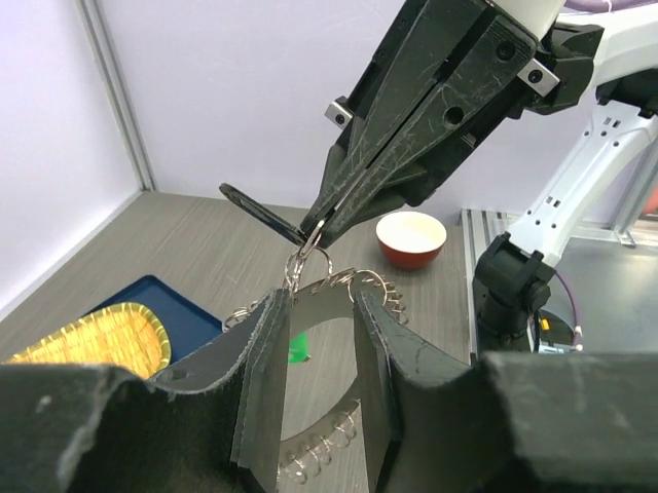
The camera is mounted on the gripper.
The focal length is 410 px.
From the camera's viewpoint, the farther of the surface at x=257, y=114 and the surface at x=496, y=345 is the surface at x=257, y=114.
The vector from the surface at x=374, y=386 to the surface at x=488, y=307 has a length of 524 mm.
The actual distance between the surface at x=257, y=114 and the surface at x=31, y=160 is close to 401 mm.
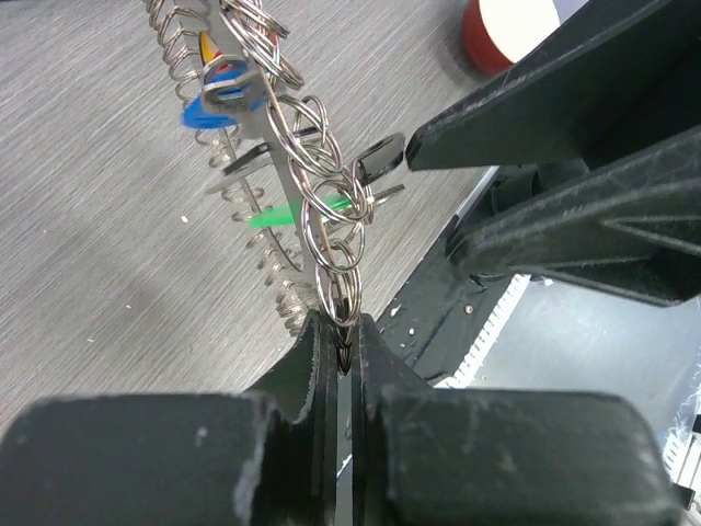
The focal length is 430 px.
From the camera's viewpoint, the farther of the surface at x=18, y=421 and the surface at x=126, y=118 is the surface at x=126, y=118.
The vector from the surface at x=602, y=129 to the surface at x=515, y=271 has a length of 68 mm.
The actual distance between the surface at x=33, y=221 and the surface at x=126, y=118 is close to 103 mm.
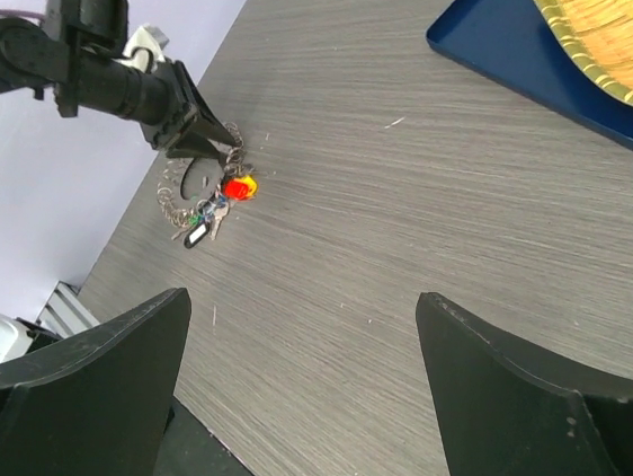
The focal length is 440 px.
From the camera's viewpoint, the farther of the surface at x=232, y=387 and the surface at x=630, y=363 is the surface at x=232, y=387.
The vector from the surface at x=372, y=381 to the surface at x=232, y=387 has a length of 158 mm.
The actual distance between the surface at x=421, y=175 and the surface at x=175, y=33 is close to 569 mm.
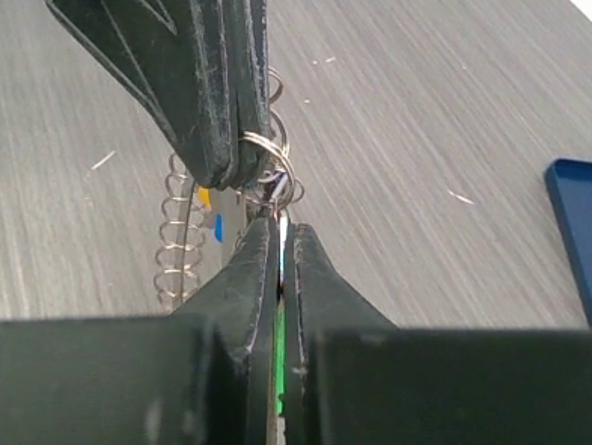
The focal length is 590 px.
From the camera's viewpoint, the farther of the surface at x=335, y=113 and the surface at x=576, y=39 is the surface at x=576, y=39.
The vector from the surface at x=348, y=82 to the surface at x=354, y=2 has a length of 132 mm.
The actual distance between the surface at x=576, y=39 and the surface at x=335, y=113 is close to 347 mm.
